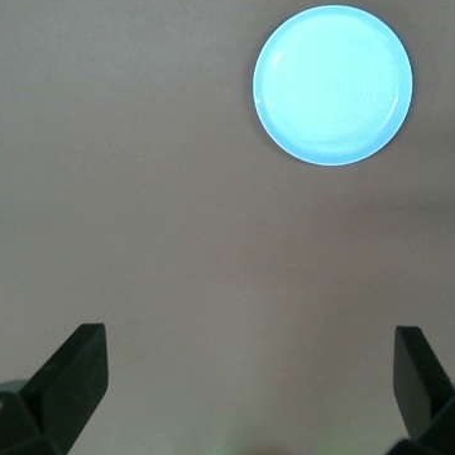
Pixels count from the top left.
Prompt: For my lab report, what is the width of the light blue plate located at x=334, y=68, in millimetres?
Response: 186 mm.

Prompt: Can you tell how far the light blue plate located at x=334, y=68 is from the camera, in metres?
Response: 0.580 m.

